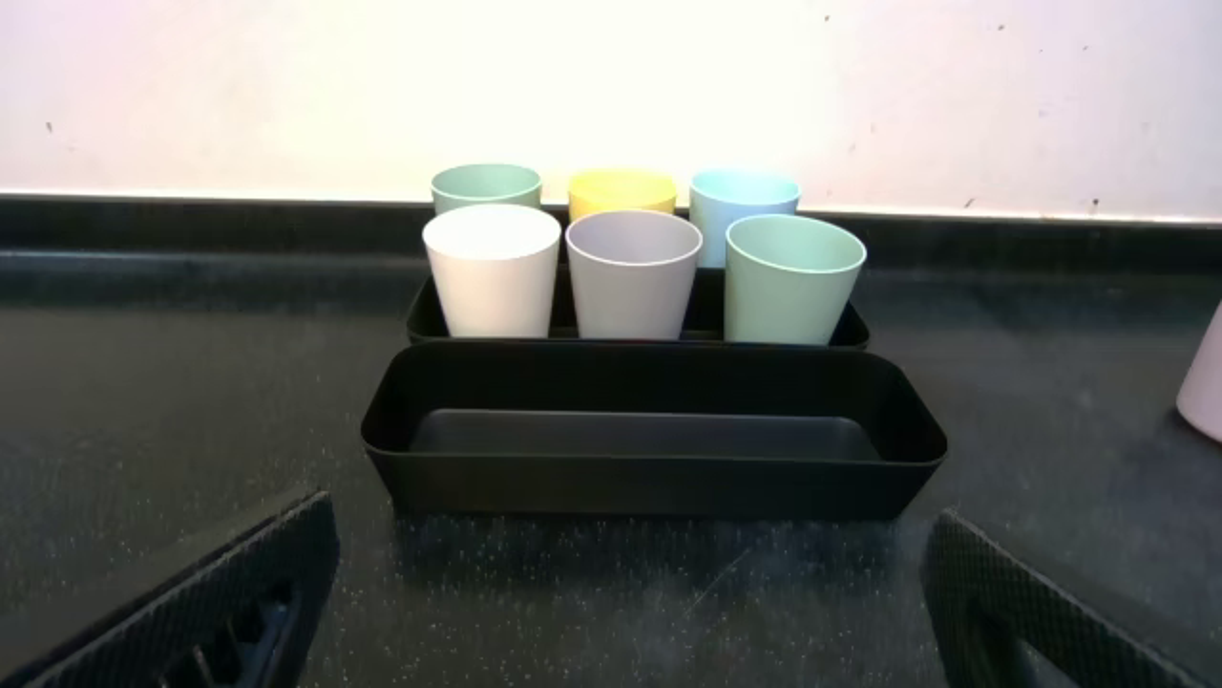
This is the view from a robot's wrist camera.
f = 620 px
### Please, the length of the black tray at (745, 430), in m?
0.257 m

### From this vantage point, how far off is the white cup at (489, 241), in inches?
14.2 in

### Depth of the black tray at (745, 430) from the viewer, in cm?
33.2 cm

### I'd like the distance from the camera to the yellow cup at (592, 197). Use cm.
38.2 cm

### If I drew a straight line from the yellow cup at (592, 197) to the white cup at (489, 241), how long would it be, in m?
0.071 m

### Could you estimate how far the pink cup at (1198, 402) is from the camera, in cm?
34.3 cm

